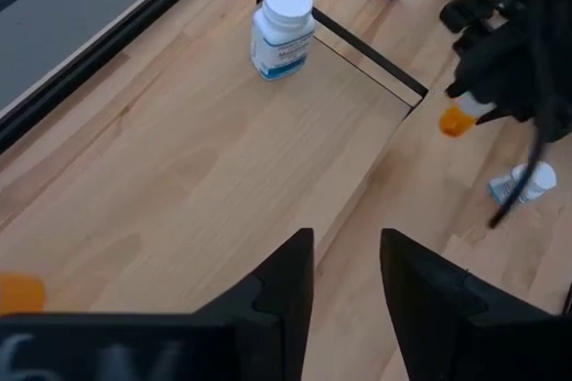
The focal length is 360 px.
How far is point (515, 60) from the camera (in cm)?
30.0
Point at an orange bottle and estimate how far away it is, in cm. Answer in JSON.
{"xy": [460, 117], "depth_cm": 44.5}
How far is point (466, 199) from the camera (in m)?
0.530
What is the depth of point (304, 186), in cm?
32.7
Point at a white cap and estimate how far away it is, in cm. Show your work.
Location: (288, 1)
Opposite edges: (262, 4), (312, 4)
Size in pixels = 312 - 262 = 50 px
Real size ≈ 4.0 cm
Distance = focal length * real size / size in pixels = 360 * 4.0 / 50 = 28.8 cm
